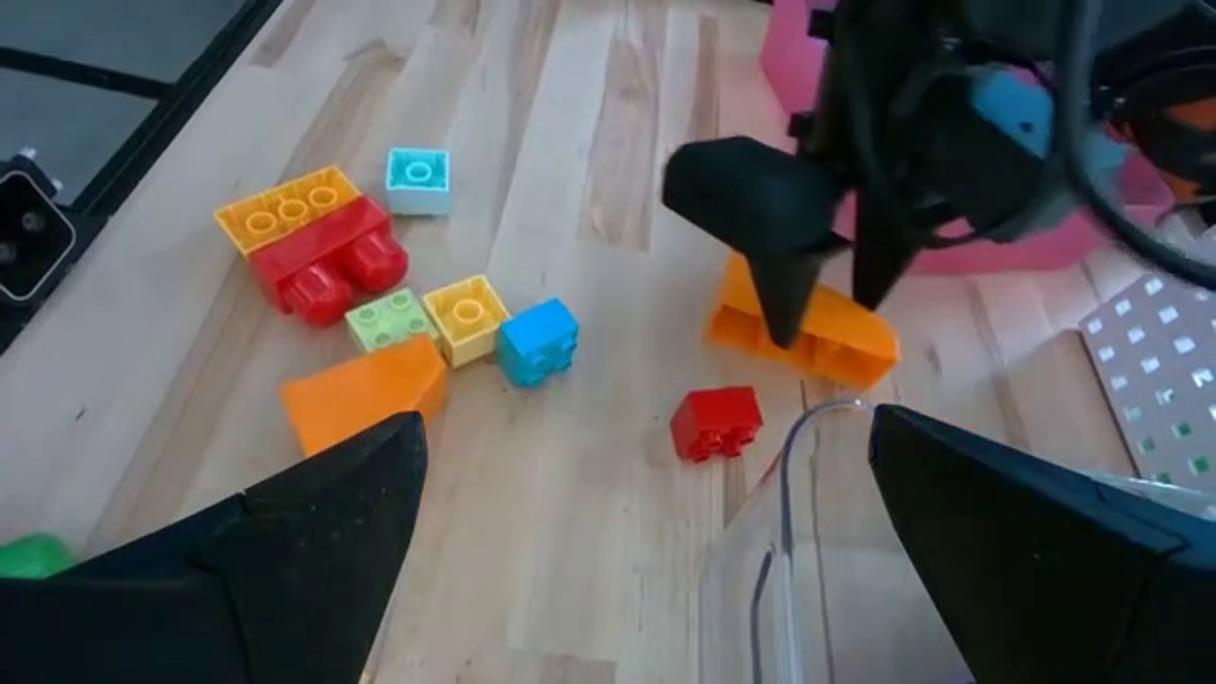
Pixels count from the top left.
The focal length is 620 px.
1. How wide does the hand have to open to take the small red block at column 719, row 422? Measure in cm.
Looks like 4.2 centimetres.
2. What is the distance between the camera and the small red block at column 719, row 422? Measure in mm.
The small red block at column 719, row 422 sits about 272 millimetres away.
